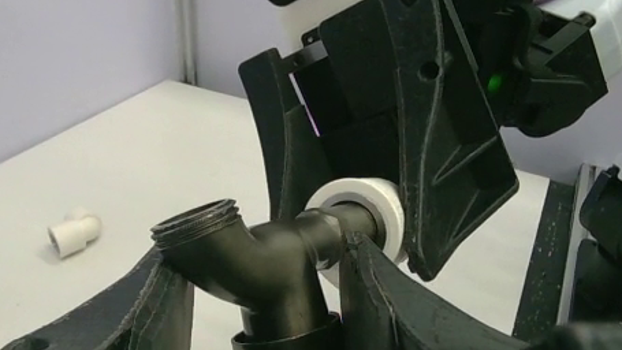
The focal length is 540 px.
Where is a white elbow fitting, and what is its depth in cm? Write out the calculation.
Position in the image: (79, 229)
Edge pixels: (54, 246), (96, 216)
Size in the image = √((96 − 54)² + (246 − 216)²) = 52 px
Actual size ≈ 5.7 cm
Distance from the camera = focal length × actual size / size in the image = 540 × 5.7 / 52 = 59.2 cm
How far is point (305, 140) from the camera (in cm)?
25.8
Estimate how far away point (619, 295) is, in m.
0.51
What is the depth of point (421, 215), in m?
0.19
